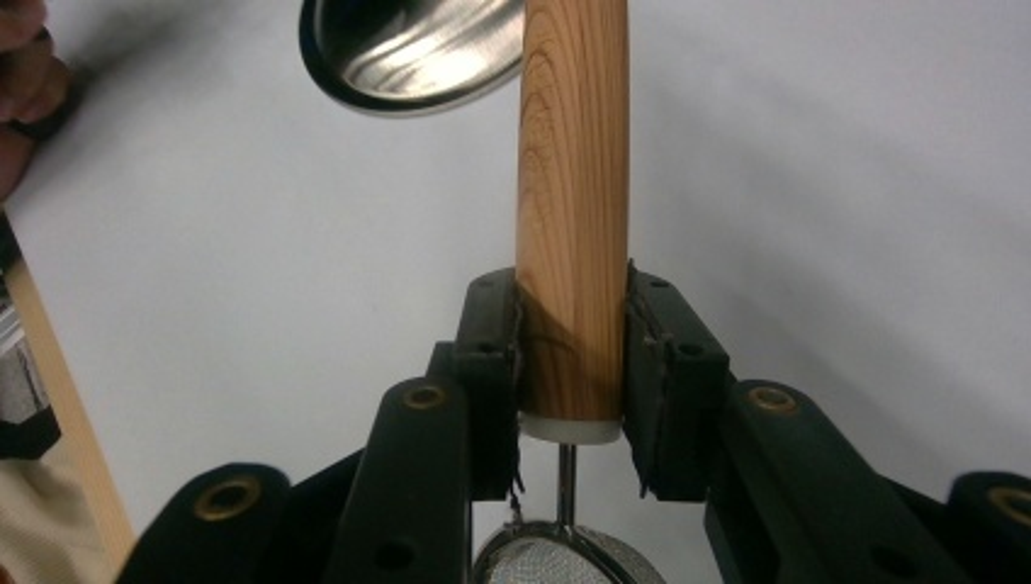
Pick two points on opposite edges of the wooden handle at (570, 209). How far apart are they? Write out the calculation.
True size ≈ 2.0 cm
Opposite edges: (520, 208), (627, 211)
Apparent size = sqrt((627 - 520)^2 + (211 - 208)^2) = 107 px
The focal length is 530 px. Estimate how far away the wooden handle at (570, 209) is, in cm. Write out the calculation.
Depth = focal length * true size / apparent size = 530 * 2.0 / 107 = 9.9 cm
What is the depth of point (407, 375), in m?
0.192
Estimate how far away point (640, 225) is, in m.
0.184
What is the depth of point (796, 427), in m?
0.066
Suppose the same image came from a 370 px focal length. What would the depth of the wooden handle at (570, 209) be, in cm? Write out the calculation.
Depth = focal length * true size / apparent size = 370 * 2.0 / 107 = 6.9 cm
